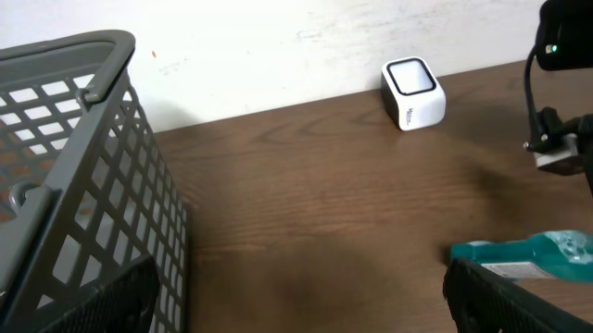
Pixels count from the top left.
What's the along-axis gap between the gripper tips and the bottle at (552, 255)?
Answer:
12.5 cm
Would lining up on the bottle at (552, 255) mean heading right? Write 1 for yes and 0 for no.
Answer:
1
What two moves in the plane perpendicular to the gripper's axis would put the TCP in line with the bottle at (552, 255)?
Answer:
21.7 cm to the right, 10.8 cm down
